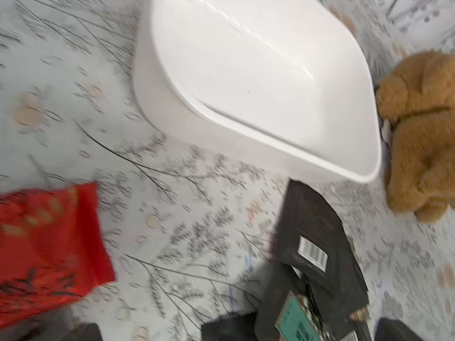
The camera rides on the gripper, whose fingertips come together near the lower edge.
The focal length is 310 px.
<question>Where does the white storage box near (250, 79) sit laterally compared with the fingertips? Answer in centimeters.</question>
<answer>right: 1.8</answer>
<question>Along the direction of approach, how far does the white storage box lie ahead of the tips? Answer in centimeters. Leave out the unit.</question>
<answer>24.0</answer>
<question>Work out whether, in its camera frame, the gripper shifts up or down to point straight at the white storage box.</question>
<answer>up</answer>
